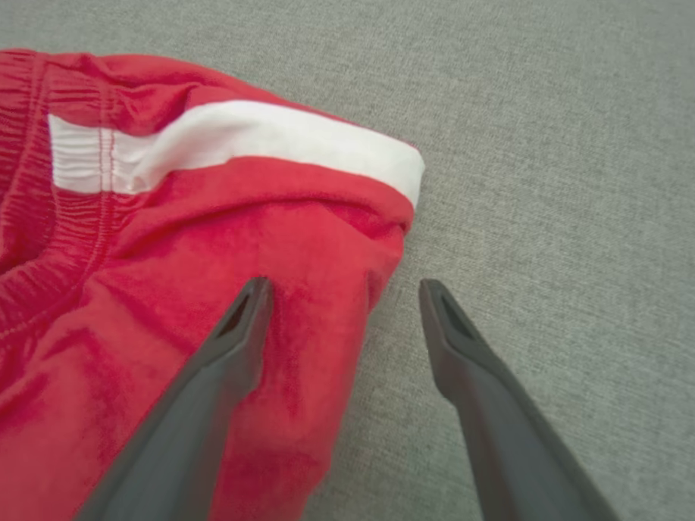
Depth comparison of the point at (x=264, y=274) and the point at (x=136, y=24): the farther is the point at (x=136, y=24).
The point at (x=667, y=338) appears at a camera distance of 13 cm.
From the point at (x=136, y=24) to the point at (x=437, y=61) it is 16 cm.
